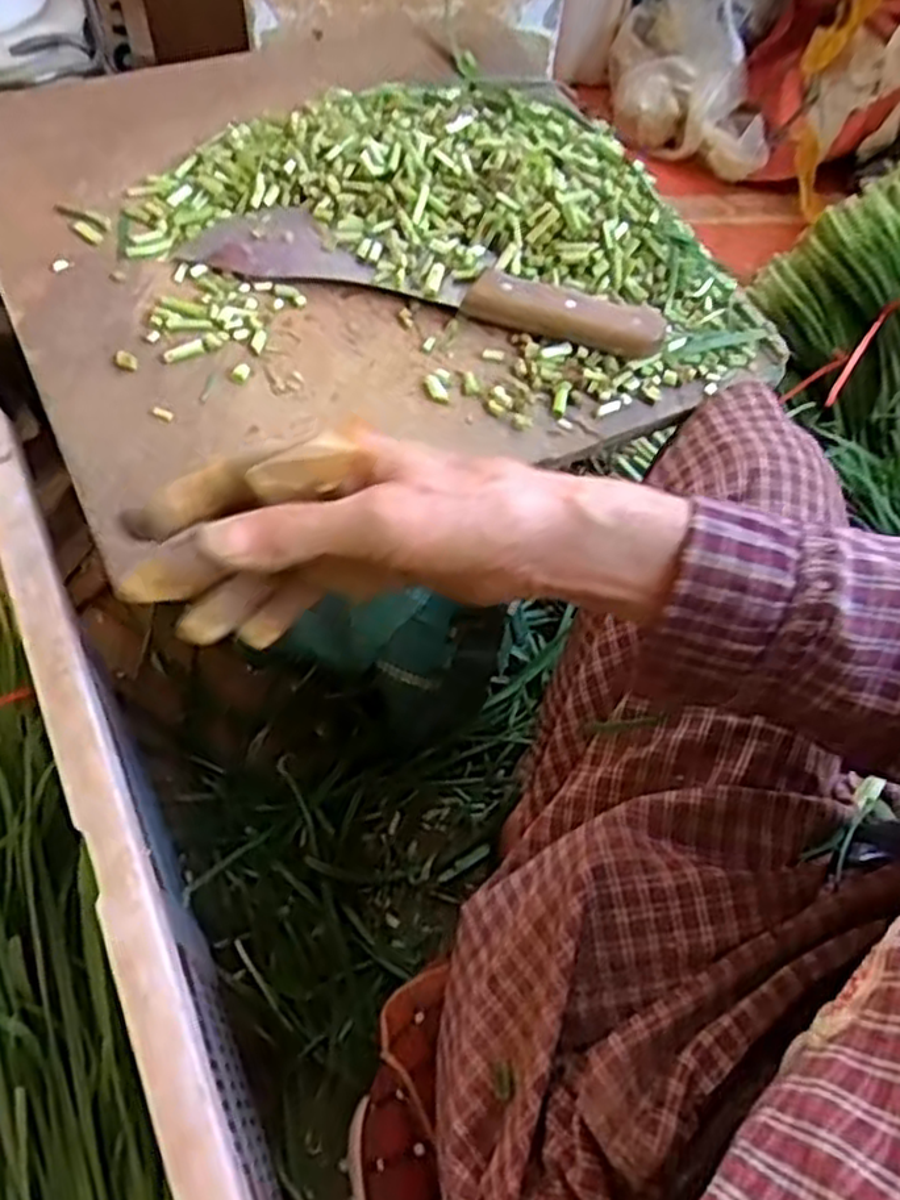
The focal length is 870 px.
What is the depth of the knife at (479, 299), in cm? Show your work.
Edges: (202, 231), (664, 330)
Real size across the line of sight ≈ 29.2 cm
Apparent size = √((664 - 202)² + (330 - 231)²) = 472 px
Distance = focal length · real size / apparent size = 870 · 29.2 / 472 = 53.8 cm
